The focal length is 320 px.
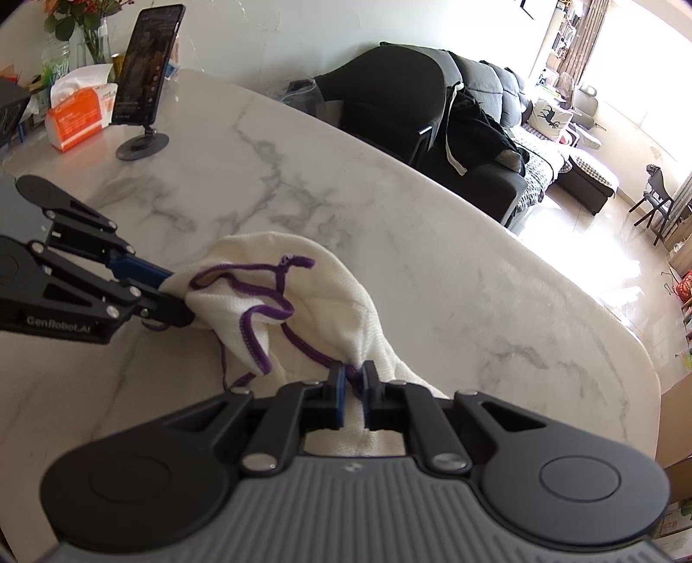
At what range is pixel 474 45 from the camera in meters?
1.582

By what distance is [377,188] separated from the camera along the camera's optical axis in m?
0.368

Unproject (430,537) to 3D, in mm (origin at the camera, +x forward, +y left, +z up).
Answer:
(37, -11, -38)

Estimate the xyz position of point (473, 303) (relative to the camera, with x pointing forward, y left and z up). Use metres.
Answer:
(0.279, -0.106, -0.013)

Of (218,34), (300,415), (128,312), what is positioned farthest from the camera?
(218,34)

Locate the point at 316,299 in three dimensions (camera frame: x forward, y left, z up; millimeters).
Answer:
(140, 17, -5)

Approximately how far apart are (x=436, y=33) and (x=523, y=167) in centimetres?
91.2

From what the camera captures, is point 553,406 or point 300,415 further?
point 553,406

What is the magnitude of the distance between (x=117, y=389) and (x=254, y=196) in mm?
229

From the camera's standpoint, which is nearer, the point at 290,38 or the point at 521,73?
the point at 290,38

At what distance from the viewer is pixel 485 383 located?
22.7cm

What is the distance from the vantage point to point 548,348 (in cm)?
26.2

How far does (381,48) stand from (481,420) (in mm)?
1239

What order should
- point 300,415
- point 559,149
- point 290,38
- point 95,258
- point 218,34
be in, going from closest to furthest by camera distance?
1. point 300,415
2. point 95,258
3. point 218,34
4. point 290,38
5. point 559,149

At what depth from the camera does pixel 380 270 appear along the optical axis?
0.281 m

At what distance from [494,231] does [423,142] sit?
1.947 ft

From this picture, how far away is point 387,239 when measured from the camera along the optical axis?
0.310 meters

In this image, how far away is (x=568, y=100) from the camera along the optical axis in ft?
9.687

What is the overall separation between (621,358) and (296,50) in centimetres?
119.2

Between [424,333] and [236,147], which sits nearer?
[424,333]

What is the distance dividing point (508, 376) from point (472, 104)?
3.719 ft

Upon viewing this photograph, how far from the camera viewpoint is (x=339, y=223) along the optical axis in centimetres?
31.1

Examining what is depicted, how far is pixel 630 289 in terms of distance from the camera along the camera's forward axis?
1.772m
